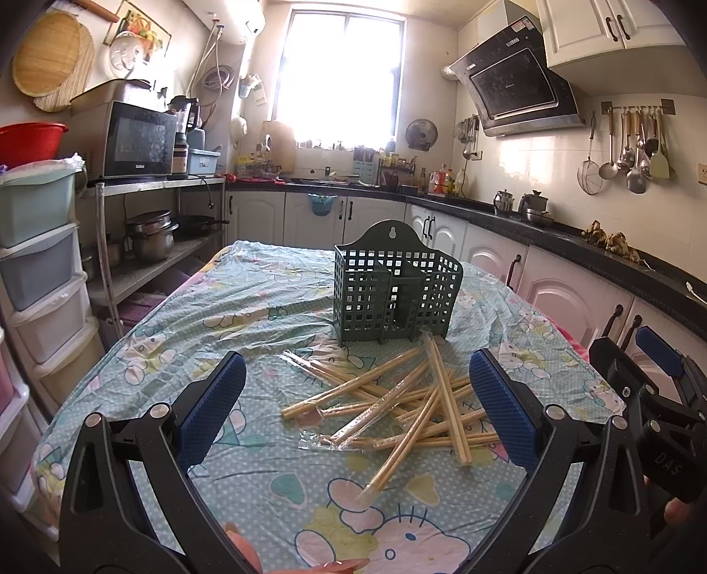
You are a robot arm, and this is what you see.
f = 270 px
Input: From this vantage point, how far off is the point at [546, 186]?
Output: around 1132 millimetres
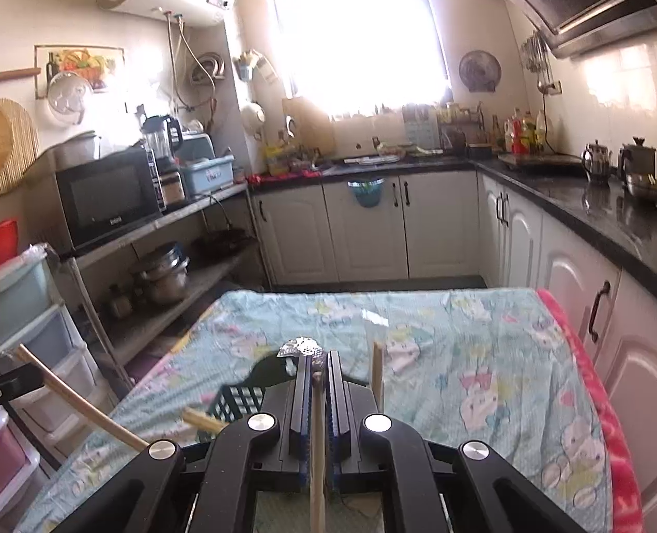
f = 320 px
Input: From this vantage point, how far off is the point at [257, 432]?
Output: around 73 millimetres
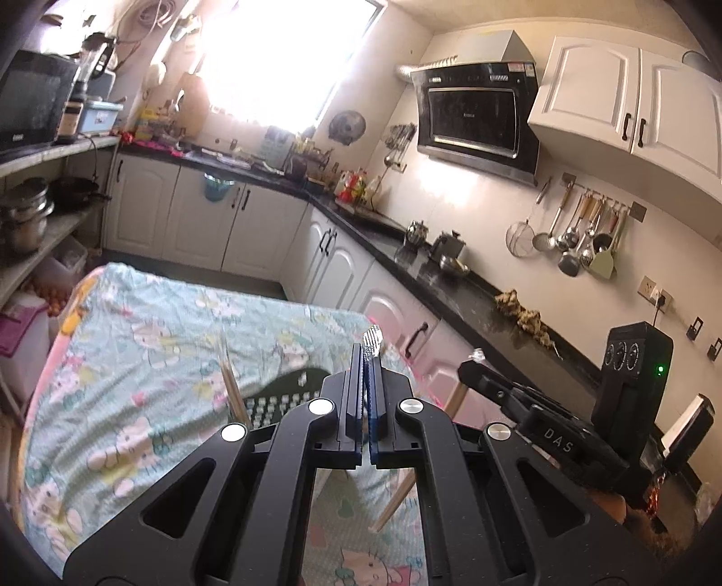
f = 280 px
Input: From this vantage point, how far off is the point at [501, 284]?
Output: around 1170 millimetres
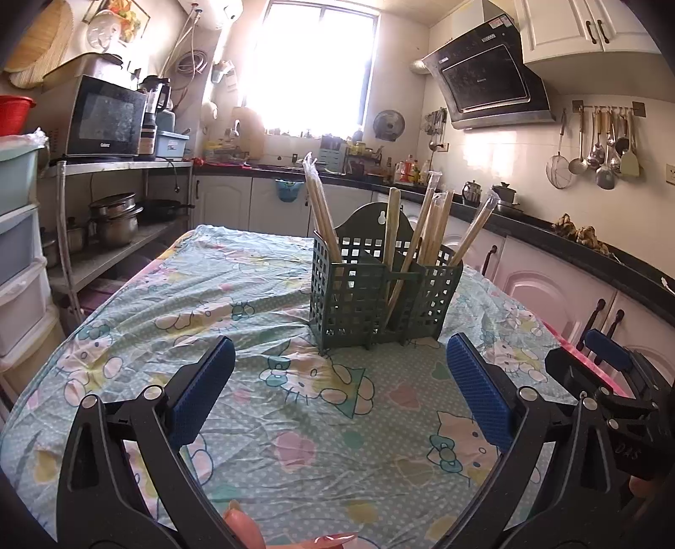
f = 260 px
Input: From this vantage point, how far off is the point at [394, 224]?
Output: around 229 millimetres
